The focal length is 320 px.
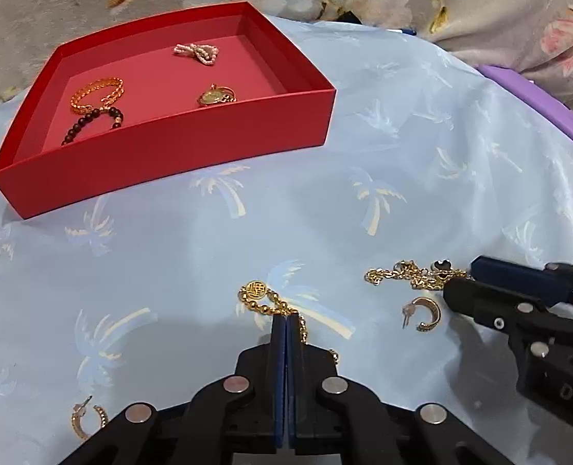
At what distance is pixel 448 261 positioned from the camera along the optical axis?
16.4 centimetres

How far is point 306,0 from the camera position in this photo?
0.394 metres

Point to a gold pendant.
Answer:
[215, 97]

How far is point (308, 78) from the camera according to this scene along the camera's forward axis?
0.224 metres

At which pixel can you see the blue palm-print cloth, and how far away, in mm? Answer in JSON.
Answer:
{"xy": [337, 162], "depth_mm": 219}

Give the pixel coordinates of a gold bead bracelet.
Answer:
[264,299]

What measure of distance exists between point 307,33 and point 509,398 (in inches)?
17.50

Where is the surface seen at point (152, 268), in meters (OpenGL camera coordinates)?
(-0.070, -0.018, -0.154)

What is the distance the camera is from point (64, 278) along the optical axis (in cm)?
14.4

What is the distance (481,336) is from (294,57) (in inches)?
9.52

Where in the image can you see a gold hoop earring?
[423, 314]

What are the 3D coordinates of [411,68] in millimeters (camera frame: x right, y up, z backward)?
(155, 204, -333)

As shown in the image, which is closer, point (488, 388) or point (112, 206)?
point (488, 388)

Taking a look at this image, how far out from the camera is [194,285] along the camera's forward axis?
0.488 ft

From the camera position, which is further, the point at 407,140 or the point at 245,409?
the point at 407,140

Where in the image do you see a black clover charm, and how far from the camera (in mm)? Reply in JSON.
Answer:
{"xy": [442, 268], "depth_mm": 160}

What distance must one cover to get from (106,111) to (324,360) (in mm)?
280

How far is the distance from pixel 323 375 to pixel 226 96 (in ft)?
0.739

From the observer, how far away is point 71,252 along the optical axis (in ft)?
0.512

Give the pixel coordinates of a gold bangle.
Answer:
(96, 91)

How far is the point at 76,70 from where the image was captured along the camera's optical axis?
11.39 inches

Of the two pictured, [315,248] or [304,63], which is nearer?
[315,248]

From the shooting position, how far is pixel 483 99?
1.102 ft
